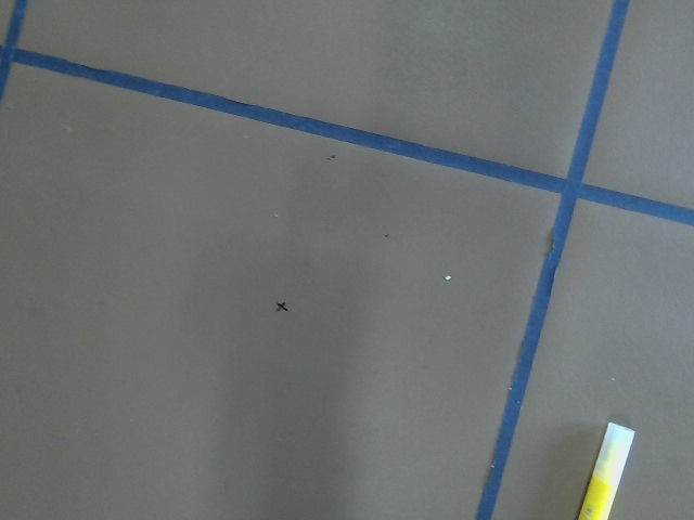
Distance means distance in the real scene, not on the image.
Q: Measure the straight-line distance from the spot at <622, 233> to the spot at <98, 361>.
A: approx. 364 millimetres
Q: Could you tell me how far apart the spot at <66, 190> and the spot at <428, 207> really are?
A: approx. 251 millimetres
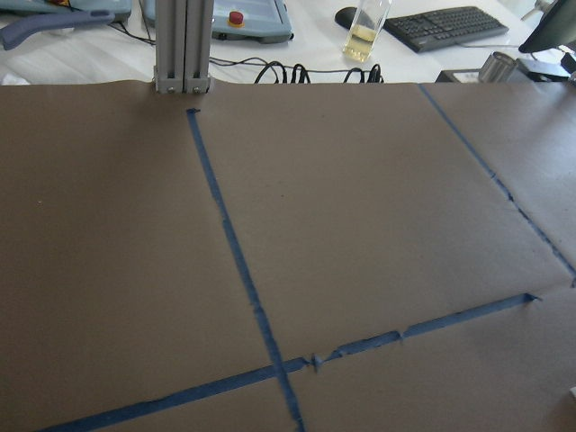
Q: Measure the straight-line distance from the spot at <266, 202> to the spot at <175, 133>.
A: approx. 145 millimetres
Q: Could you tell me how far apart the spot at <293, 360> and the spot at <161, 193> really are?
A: approx. 220 millimetres
